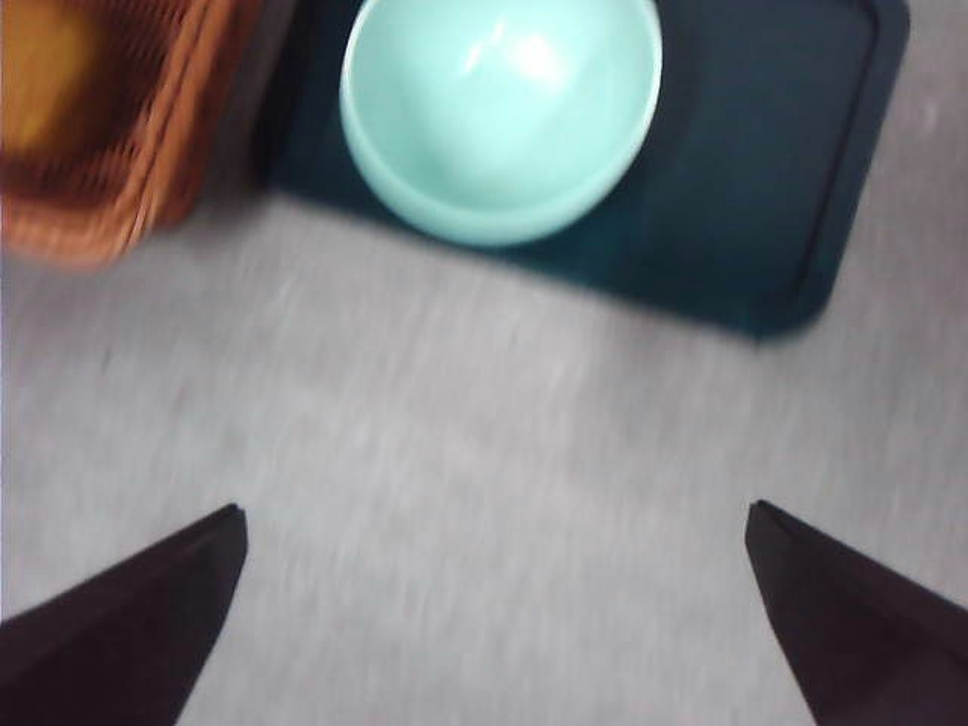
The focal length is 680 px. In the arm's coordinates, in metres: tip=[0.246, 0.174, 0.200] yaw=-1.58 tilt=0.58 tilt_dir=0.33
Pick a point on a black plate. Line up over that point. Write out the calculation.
Black plate: at (787, 198)
Spot straight below the gripper: (580, 498)
Error right in the image ~ 0.089 m
Error up in the image ~ 0.127 m
Image right, in the arm's axes = (cos(yaw), sin(yaw)) = (cos(-1.58), sin(-1.58)) = (-0.009, -1.000)
Image up, in the arm's axes = (-sin(yaw), cos(yaw)) = (1.000, -0.009)
Move = error right * image right + error up * image up = 0.089 * (-0.009, -1.000) + 0.127 * (1.000, -0.009) = (0.126, -0.090) m
Target = tip + move = (0.246, 0.174) + (0.126, -0.090) = (0.372, 0.084) m
Distance to move = sqrt(0.126**2 + (-0.090)**2) = 0.155 m
Already lined up (within 0.02 m)? 0.155 >= 0.02, so no
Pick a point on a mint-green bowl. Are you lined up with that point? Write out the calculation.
Mint-green bowl: at (502, 111)
Spot straight below the gripper: (580, 498)
Error right in the image ~ -0.032 m
Error up in the image ~ 0.172 m
Image right, in the arm's axes = (cos(yaw), sin(yaw)) = (cos(-1.58), sin(-1.58)) = (-0.009, -1.000)
Image up, in the arm's axes = (-sin(yaw), cos(yaw)) = (1.000, -0.009)
Move = error right * image right + error up * image up = -0.032 * (-0.009, -1.000) + 0.172 * (1.000, -0.009) = (0.172, 0.030) m
Target = tip + move = (0.246, 0.174) + (0.172, 0.030) = (0.418, 0.204) m
Distance to move = sqrt(0.172**2 + 0.030**2) = 0.175 m
Lined up (within 0.02 m)? 0.175 >= 0.02, so no
